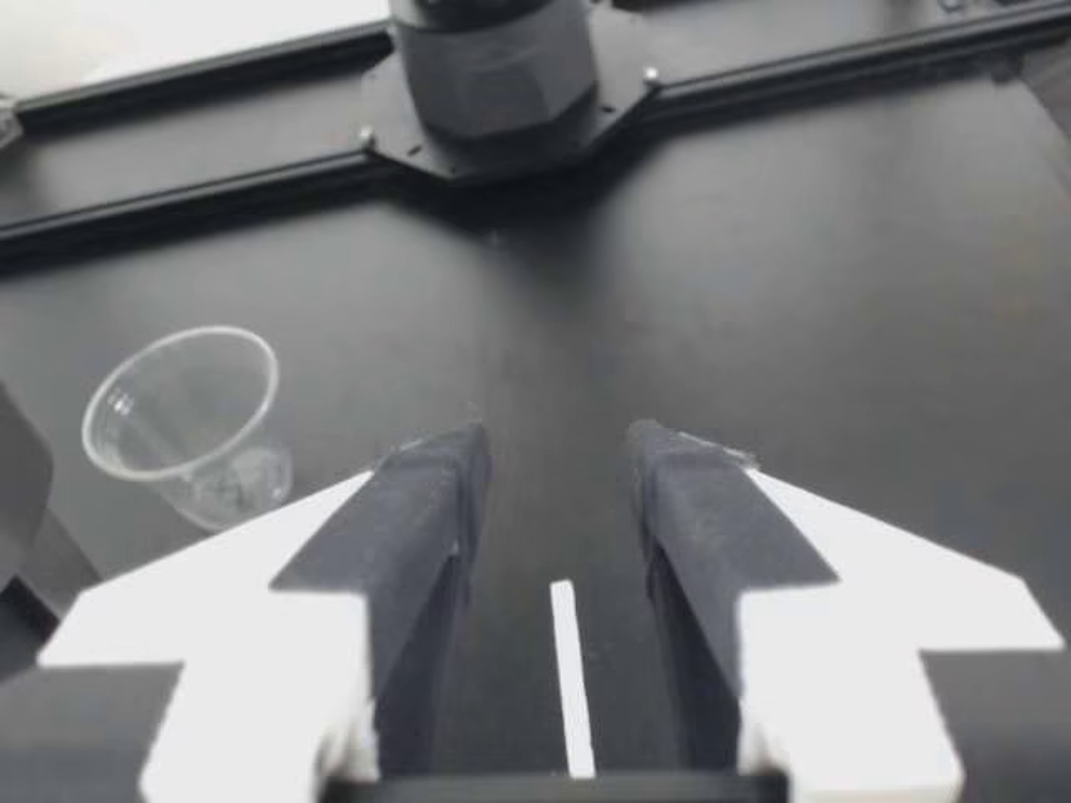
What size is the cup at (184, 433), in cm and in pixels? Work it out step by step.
Real span ≈ 9.3 cm
Edges: (171, 335), (196, 523)
Span in the image = √((196 - 171)² + (523 - 335)²) = 190 px
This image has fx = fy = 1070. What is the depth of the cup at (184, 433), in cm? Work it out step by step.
Depth = focal length · real span / span in the image = 1070 · 9.3 / 190 = 52.4 cm
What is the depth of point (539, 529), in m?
0.490
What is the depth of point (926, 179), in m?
0.592
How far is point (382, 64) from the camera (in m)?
0.715
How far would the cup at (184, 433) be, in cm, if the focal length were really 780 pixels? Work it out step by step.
Depth = focal length · real span / span in the image = 780 · 9.3 / 190 = 38.2 cm
